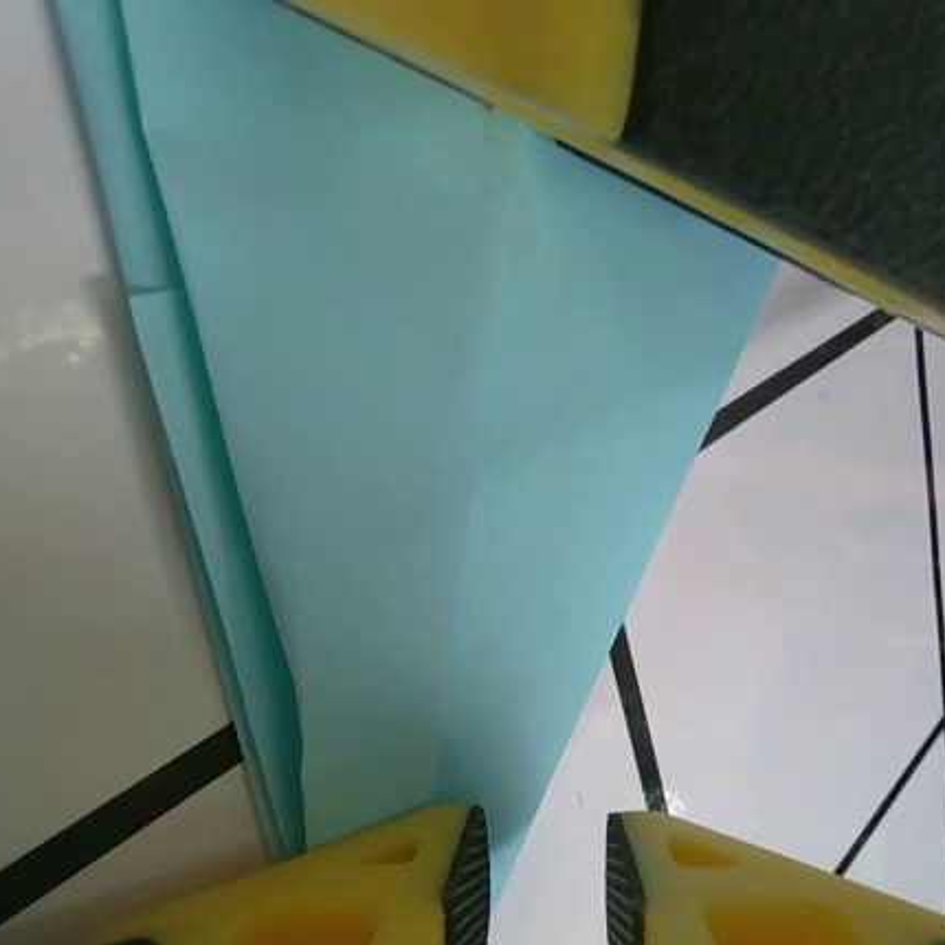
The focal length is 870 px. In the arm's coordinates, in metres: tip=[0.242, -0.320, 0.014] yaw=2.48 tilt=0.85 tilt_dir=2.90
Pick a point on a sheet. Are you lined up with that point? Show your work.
Sheet: at (449, 484)
Spot straight below the gripper: (484, 819)
Gap right in the image ≈ -0.004 m
Gap up in the image ≈ 0.040 m
Image right, in the arm's axes = (cos(yaw), sin(yaw)) = (cos(2.48), sin(2.48)) = (-0.789, 0.614)
Image up, in the arm's axes = (-sin(yaw), cos(yaw)) = (-0.614, -0.789)
Move = gap right × image right + gap up × image up = -0.004 × (-0.789, 0.614) + 0.040 × (-0.614, -0.789) = (-0.021, -0.034) m
Goal = tip + move = (0.242, -0.320) + (-0.021, -0.034) = (0.221, -0.354) m
Distance to move = √((-0.021)² + (-0.034)²) = 0.040 m
Lined up (within 0.02 m)? 0.040 ≥ 0.02, so no
